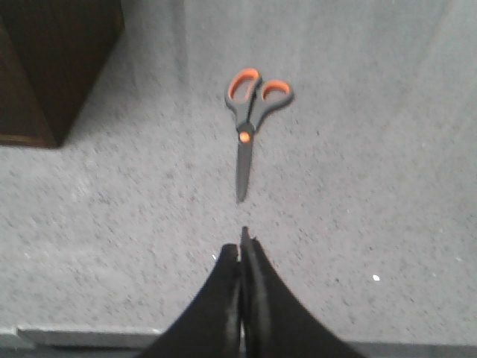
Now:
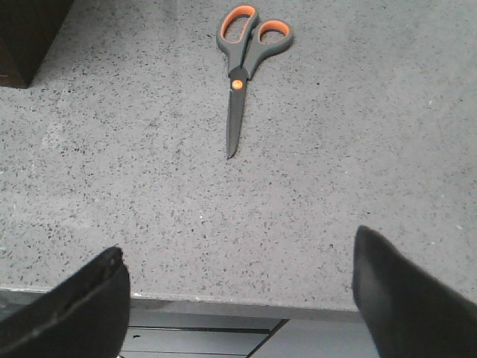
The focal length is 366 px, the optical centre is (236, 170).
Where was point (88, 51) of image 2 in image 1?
[112, 115]
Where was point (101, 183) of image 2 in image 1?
[124, 229]
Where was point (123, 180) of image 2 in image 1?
[143, 226]
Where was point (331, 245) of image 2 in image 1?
[337, 280]
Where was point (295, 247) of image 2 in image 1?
[303, 282]
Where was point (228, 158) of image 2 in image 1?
[238, 202]
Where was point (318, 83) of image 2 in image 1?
[318, 133]
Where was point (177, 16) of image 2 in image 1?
[189, 82]
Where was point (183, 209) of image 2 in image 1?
[198, 250]
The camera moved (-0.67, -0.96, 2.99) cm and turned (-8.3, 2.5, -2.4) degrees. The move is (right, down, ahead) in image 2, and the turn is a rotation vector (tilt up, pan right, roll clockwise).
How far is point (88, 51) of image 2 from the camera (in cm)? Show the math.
Same point in image 1: (112, 115)
Lens distortion: small
Corrected for the turn = (112, 115) rotated by (8.3, -2.5, 2.4) degrees = (93, 52)
Disparity in x = 93 − 88 = 5 px, too small to triangulate
Depth by eye ≈ 35.7 cm
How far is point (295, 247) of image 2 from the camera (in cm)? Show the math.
Same point in image 1: (303, 282)
Lens distortion: small
Corrected for the turn = (303, 282) rotated by (8.3, -2.5, 2.4) degrees = (281, 228)
Disparity in y = 228 − 247 = -19 px
Pixels from centre = 228 − 170 = 58 px
Depth = (focal length × move down − pixels from centre × move ahead) / disparity = (366 × (-0.96) − 58 × 2.99) / (-19) = (-351.36 − 173.42) / (-19) = -524.78 / (-19) = 27.6 cm
